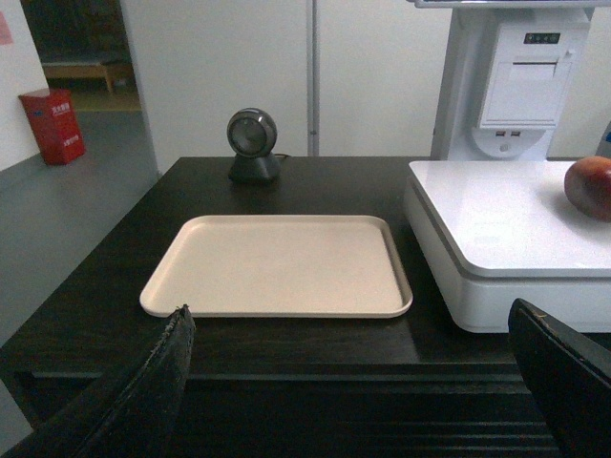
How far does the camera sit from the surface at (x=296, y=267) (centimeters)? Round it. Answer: about 49 cm
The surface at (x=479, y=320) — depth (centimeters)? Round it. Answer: about 36 cm
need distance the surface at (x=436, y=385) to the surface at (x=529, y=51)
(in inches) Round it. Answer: about 19 in
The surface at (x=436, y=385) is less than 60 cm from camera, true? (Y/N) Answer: Y
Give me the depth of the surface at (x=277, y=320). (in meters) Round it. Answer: about 0.41 m
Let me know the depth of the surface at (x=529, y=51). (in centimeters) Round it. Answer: about 53 cm
